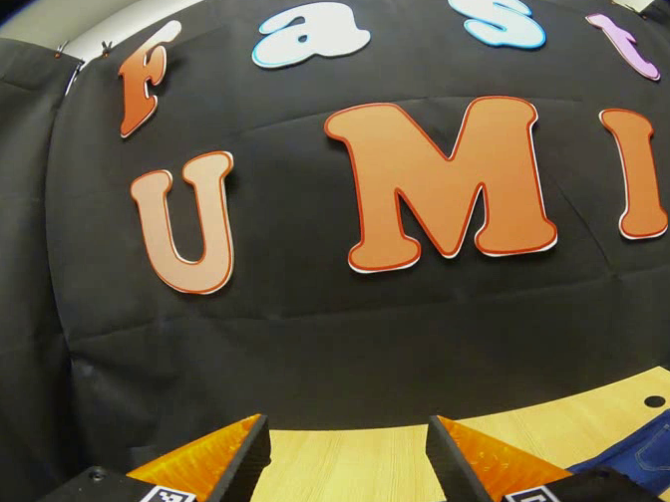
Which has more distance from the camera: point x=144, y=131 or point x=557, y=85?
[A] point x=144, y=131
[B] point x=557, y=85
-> [A] point x=144, y=131
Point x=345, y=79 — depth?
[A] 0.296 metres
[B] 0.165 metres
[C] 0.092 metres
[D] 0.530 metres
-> [D] 0.530 metres
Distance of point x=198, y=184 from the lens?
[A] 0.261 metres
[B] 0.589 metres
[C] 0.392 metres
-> [B] 0.589 metres
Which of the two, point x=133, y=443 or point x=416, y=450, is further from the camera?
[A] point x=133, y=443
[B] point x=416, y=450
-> [A] point x=133, y=443
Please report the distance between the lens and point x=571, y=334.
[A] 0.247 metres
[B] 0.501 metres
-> [B] 0.501 metres
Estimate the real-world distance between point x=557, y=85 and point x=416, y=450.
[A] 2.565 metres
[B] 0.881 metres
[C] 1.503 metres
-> [B] 0.881 metres
